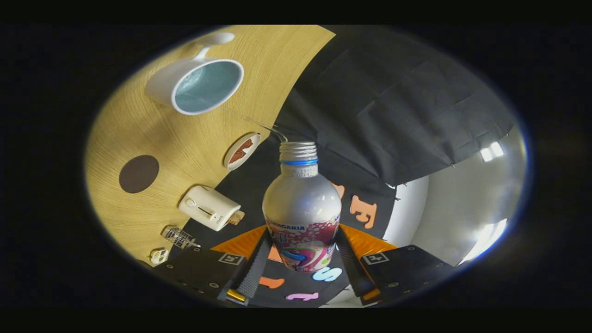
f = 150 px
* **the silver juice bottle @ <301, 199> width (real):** 6 centimeters.
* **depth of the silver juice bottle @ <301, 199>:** 10 centimeters.
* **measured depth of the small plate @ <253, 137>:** 53 centimeters.
